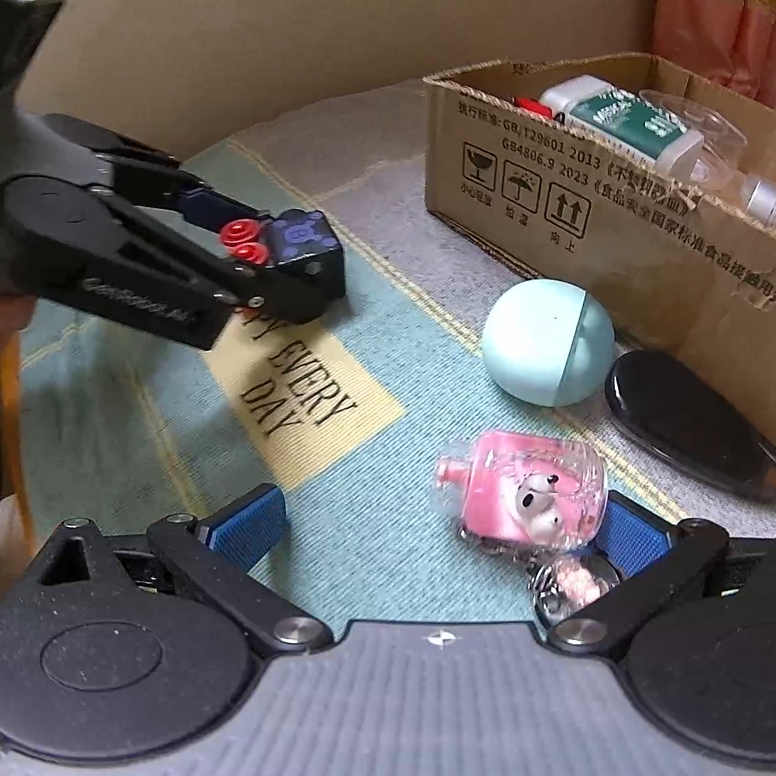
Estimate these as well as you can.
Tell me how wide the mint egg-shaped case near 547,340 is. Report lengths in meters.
0.050m
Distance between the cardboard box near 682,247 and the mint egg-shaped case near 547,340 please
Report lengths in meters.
0.061m
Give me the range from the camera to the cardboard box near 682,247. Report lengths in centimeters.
15.1cm
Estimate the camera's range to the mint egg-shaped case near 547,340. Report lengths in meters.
0.172m
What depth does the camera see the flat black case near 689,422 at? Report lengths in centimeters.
16.4cm
